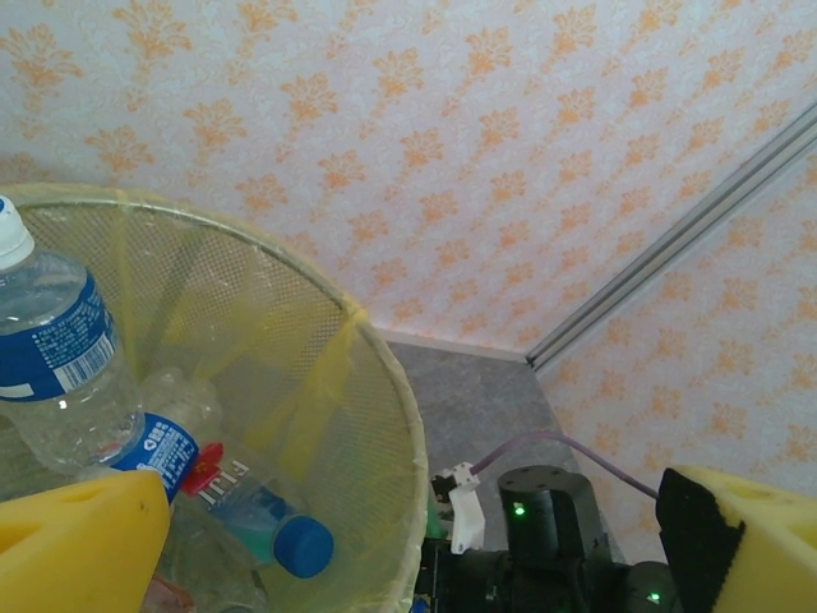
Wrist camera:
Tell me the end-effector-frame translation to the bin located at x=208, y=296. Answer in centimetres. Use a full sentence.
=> The hand-frame displacement from the fingertips to the bin located at x=208, y=296 is 13.4 centimeters to the left, 6.8 centimeters down and 23.4 centimeters forward.
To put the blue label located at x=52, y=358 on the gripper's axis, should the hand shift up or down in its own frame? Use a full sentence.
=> In gripper coordinates, the vertical direction toward the blue label located at x=52, y=358 is down.
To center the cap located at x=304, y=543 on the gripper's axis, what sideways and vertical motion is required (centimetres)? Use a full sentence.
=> The horizontal and vertical correction to target the cap located at x=304, y=543 is 5.9 centimeters to the left and 17.3 centimeters down.
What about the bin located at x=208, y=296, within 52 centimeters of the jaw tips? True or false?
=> true
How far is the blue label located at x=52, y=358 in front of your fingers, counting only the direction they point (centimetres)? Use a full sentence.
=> Only counting the approach direction, the blue label located at x=52, y=358 is forward of the fingertip plane by 12.2 centimeters.
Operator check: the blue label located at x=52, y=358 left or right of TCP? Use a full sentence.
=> The side of the gripper that the blue label located at x=52, y=358 is on is the left.
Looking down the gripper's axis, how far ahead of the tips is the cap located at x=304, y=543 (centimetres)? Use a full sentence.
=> The approach-axis offset between the TCP and the cap located at x=304, y=543 is 12.8 centimeters.
